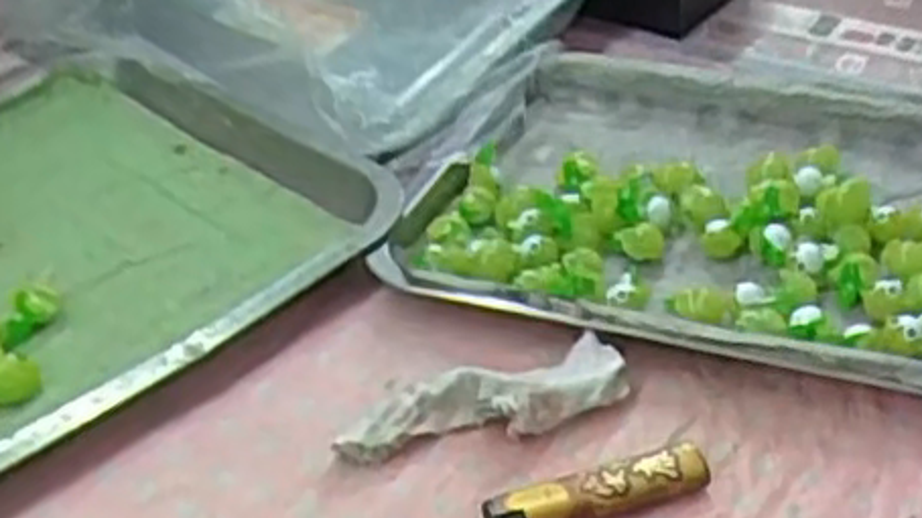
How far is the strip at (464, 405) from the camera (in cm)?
46.5
